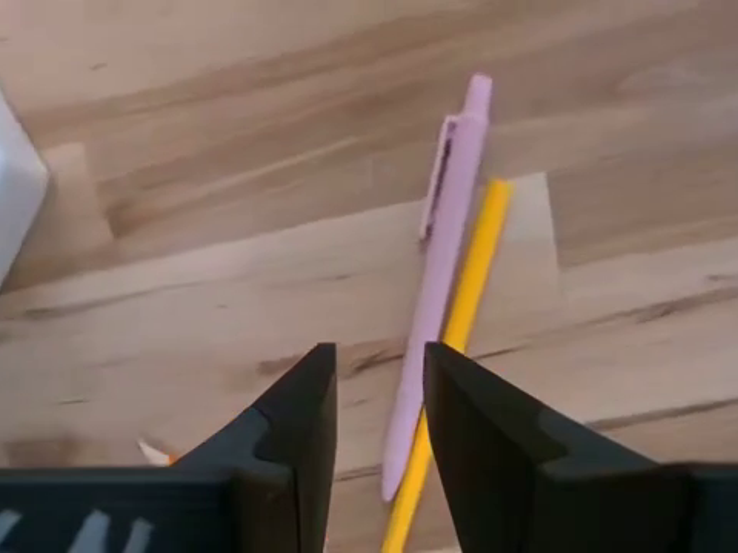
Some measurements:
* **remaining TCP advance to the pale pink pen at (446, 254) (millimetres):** 55
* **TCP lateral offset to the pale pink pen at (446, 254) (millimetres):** 24 to the right
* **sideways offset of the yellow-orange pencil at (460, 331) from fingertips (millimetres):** 30 to the right
